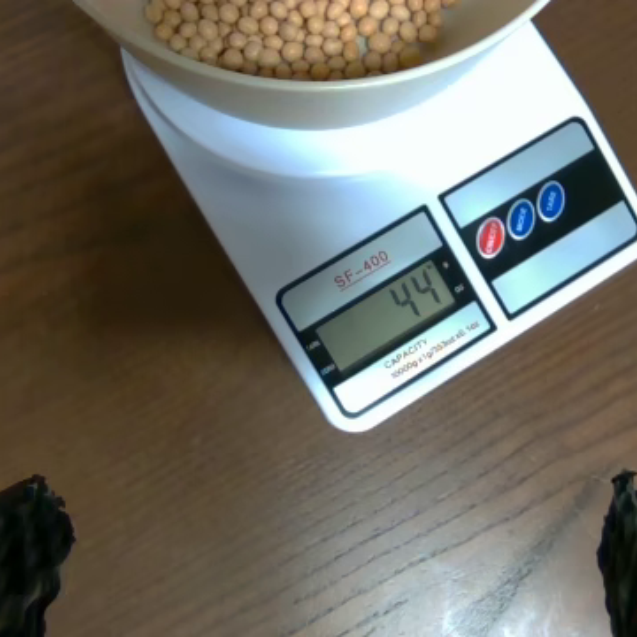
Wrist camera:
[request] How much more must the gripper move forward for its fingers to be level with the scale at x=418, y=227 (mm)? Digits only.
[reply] 139
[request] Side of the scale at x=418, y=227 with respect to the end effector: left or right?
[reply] right
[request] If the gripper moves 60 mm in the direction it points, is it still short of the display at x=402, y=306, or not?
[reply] yes
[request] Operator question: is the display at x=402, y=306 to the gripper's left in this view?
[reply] no
